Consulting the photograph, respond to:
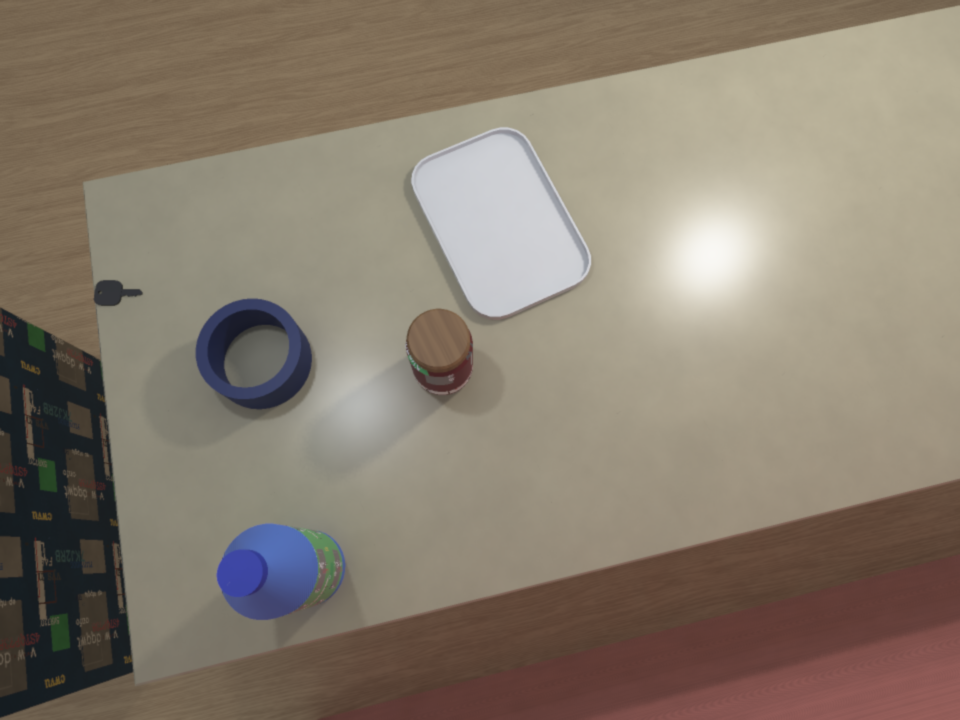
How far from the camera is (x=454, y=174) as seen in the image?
30.45 inches

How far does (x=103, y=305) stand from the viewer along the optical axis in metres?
0.733

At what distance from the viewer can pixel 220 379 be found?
0.666 meters

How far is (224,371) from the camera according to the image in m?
0.715

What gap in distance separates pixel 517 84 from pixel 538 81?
47 mm

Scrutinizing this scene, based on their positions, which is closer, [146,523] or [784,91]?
[146,523]

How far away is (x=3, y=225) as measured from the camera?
1.490m

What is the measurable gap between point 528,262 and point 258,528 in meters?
0.377

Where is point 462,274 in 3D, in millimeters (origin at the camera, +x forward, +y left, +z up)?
(744, 18, 88)

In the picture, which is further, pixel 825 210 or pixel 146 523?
pixel 825 210

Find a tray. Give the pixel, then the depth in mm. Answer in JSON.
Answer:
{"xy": [500, 223], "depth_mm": 759}

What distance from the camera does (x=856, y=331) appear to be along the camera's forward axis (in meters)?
0.734

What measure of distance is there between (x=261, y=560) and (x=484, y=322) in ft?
1.120

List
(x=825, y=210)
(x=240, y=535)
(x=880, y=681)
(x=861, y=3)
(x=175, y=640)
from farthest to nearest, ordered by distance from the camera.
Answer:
(x=861, y=3)
(x=825, y=210)
(x=880, y=681)
(x=175, y=640)
(x=240, y=535)

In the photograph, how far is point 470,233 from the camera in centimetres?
75.6

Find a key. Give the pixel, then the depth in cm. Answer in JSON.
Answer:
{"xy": [112, 292], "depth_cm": 73.5}

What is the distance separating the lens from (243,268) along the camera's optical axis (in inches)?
29.39

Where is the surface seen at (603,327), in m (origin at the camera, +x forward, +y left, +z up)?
(0.733, -0.125, 0.033)

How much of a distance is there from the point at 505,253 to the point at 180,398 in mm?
356
